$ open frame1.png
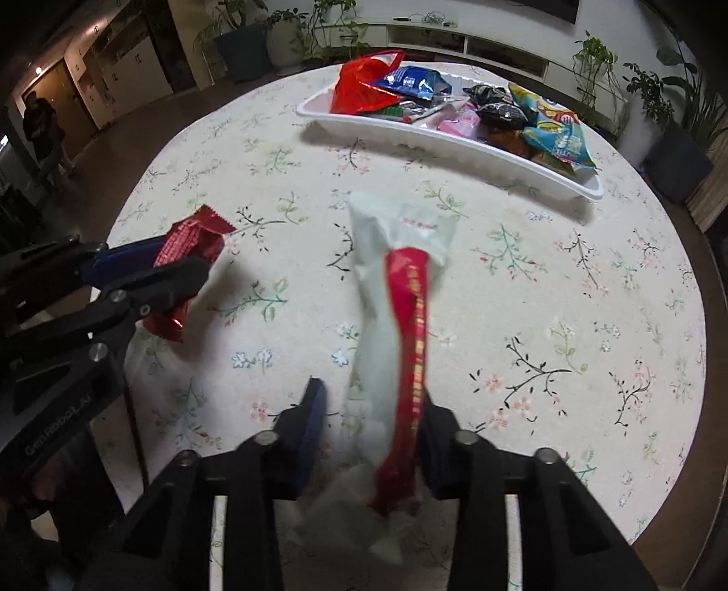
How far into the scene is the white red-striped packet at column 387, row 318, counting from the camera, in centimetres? roughly 10.7 centimeters
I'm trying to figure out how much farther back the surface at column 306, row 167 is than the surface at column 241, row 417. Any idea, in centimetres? roughly 7.4 centimeters
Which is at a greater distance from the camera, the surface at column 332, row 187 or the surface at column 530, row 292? the surface at column 332, row 187
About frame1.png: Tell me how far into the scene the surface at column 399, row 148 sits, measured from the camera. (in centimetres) roughly 20.0 centimeters
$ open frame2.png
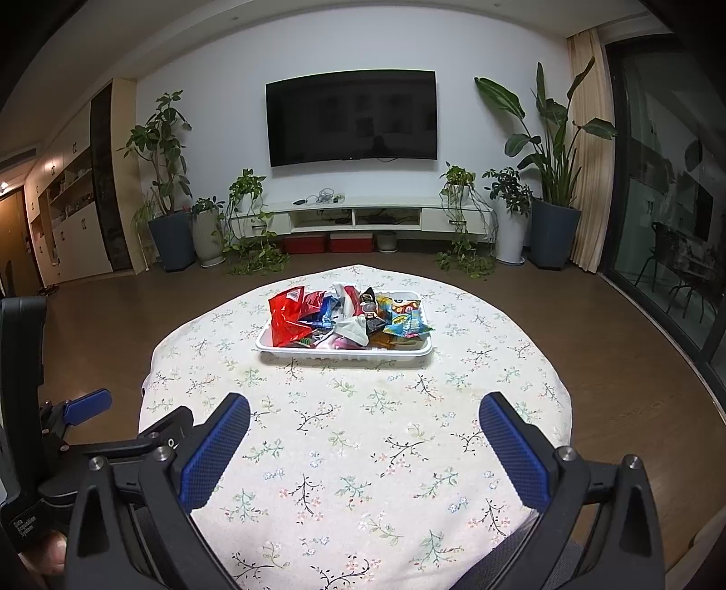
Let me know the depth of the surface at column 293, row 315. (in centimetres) roughly 44.9 centimeters
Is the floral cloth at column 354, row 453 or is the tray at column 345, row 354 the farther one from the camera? the tray
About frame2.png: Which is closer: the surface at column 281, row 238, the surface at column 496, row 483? the surface at column 496, row 483
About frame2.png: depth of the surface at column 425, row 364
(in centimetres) roughly 40.0 centimeters
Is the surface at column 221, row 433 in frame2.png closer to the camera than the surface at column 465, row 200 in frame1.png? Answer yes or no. yes
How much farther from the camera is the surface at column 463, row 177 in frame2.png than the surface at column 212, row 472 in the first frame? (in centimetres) 165.2 centimeters
